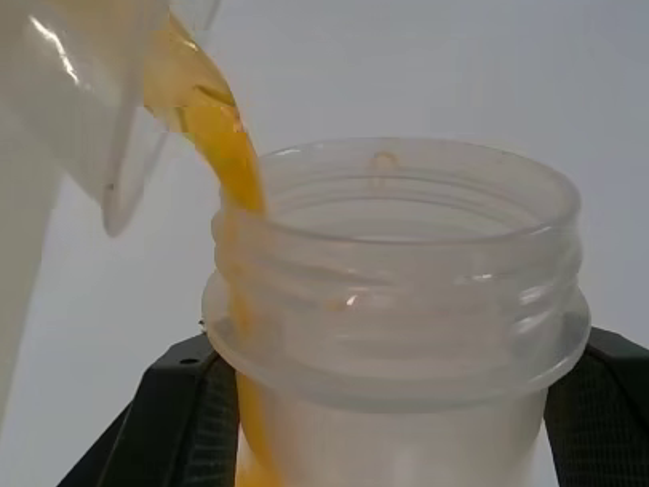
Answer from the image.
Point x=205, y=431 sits 7.0 cm from the camera.
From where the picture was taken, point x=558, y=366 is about 8.0 cm away.
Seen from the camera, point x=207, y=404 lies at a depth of 7.2 cm.
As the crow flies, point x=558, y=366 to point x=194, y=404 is 4.6 cm.
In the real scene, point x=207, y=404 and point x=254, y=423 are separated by 1.3 cm, point to point.
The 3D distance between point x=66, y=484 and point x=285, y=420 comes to 2.7 cm.
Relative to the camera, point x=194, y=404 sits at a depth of 7.0 cm.
